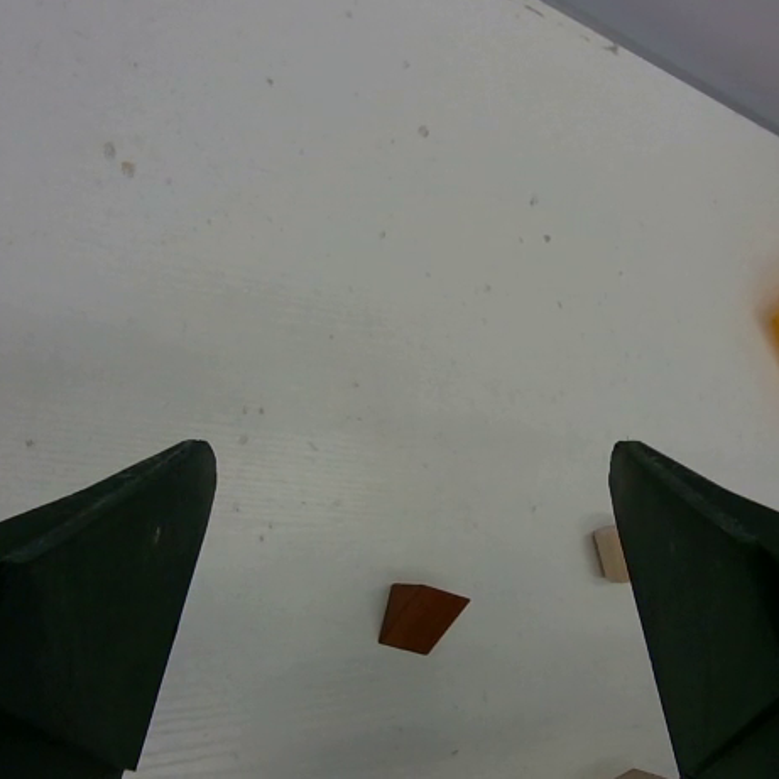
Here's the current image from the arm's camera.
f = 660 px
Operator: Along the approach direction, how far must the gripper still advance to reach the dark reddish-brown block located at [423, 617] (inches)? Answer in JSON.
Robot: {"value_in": 1.9}
